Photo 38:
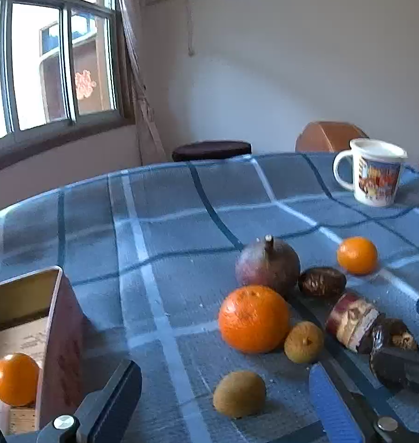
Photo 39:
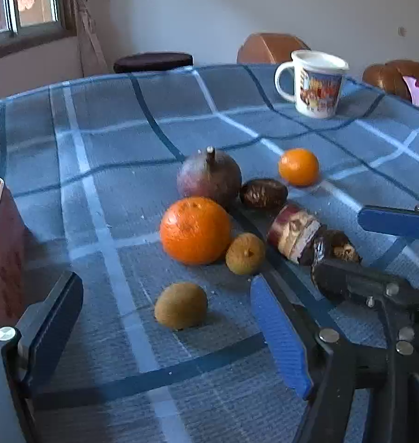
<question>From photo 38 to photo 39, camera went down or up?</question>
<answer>down</answer>
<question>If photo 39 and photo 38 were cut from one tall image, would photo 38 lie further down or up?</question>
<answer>up</answer>
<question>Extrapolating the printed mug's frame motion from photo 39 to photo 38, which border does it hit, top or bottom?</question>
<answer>bottom</answer>
